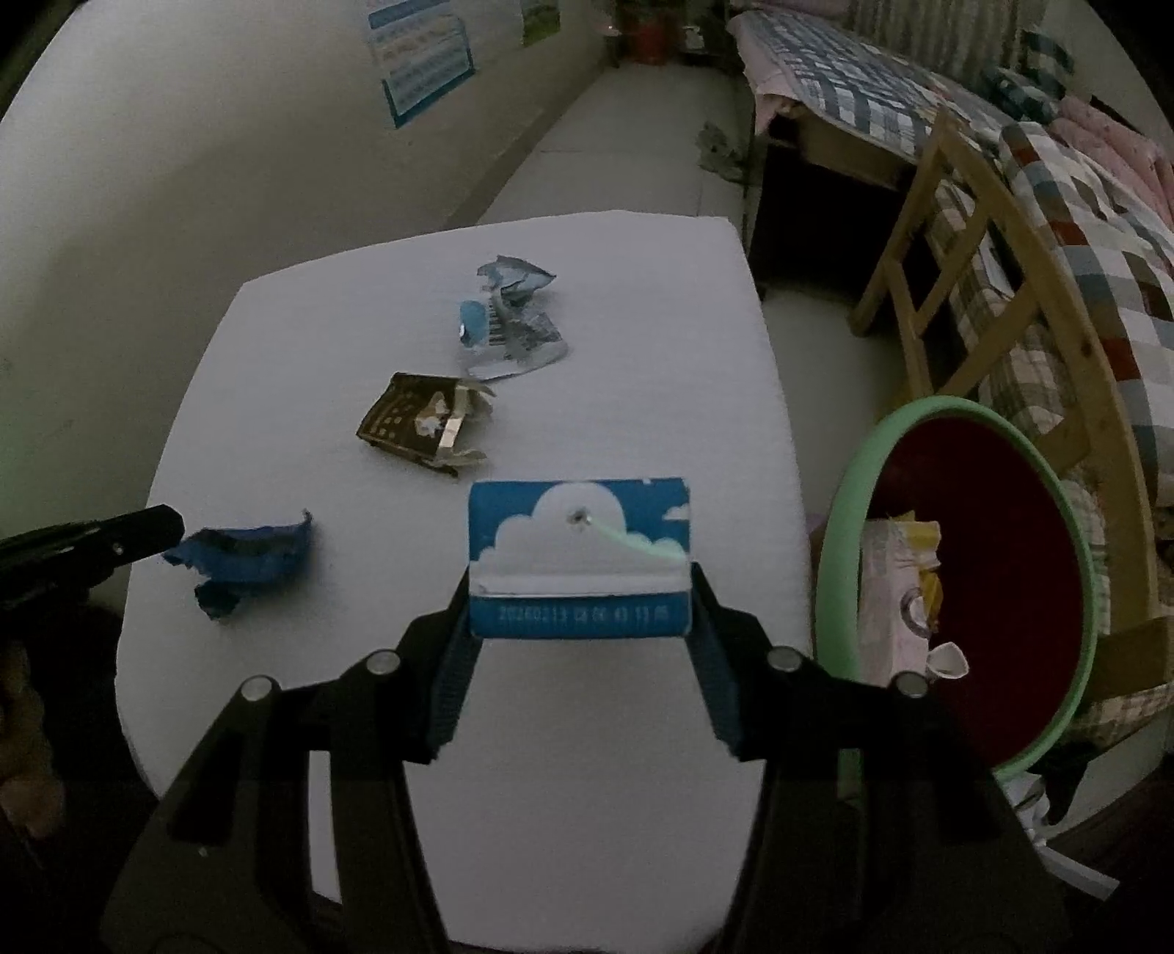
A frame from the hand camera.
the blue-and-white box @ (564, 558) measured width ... 4.7 cm
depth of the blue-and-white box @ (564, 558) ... 9.3 cm
